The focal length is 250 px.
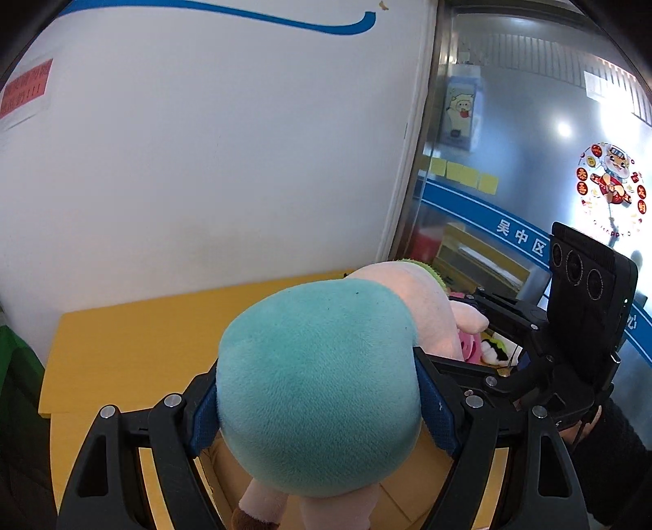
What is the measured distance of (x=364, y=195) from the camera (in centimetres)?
84.5

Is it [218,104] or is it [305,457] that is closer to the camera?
[305,457]

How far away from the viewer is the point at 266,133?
56.8 cm

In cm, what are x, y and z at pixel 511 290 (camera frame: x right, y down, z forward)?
(70.3, 3.7, 73.7)

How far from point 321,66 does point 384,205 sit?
0.57 m

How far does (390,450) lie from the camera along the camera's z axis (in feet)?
0.27

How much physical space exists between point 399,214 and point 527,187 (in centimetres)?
54.9

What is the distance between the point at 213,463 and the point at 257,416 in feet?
1.32

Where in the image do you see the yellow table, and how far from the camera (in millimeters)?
[122, 334], 516 millimeters

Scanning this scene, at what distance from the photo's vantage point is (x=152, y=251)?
565 mm

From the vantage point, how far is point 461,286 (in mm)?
943

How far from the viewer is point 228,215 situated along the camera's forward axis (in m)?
0.64

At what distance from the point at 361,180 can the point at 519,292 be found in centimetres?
71.3

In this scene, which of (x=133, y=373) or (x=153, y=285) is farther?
(x=153, y=285)

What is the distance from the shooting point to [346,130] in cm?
67.3

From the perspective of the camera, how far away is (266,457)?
0.268 feet

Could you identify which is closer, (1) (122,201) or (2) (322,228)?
(1) (122,201)

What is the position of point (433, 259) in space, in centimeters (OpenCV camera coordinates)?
(50.3, -9.9, 106.0)
